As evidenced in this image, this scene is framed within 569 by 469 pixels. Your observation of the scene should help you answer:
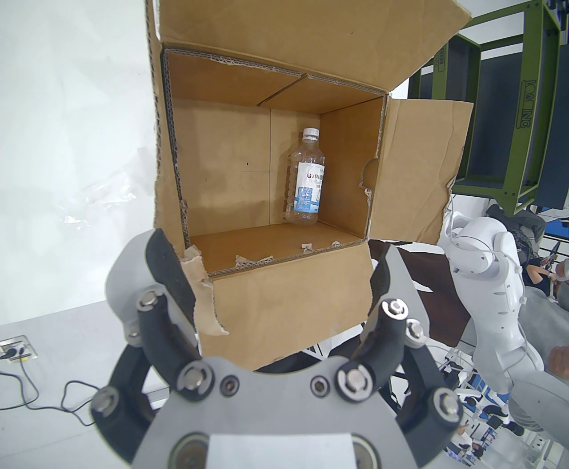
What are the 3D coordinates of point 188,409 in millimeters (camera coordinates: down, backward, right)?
(43, -51, -22)

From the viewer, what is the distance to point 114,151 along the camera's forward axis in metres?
0.299

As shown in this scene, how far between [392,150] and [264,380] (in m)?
0.382

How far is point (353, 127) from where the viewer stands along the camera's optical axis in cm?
36.8

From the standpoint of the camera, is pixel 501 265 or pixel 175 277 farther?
pixel 501 265

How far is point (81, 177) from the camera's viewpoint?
11.34 inches

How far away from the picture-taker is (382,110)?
0.315 metres

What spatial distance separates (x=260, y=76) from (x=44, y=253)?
0.390 m

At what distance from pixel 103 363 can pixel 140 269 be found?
50.59 inches

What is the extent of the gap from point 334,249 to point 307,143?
21.0cm

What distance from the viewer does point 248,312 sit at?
0.908 feet

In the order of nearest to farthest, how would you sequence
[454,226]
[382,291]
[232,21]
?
1. [382,291]
2. [232,21]
3. [454,226]

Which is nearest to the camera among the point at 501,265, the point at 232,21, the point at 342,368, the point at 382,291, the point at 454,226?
the point at 342,368

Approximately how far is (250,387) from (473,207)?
3389 millimetres

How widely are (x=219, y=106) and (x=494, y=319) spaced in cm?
66.3

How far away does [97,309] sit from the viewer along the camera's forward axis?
0.891 m

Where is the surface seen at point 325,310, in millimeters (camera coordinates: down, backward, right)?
(113, -324, 75)

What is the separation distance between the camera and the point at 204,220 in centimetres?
38.5

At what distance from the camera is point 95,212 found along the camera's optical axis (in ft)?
1.009

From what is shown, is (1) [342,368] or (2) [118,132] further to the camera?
(2) [118,132]

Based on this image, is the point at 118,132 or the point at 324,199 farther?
the point at 324,199

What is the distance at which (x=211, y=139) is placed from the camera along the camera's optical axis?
1.160 ft

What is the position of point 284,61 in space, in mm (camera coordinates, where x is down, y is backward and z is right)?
(-191, -222, 8)
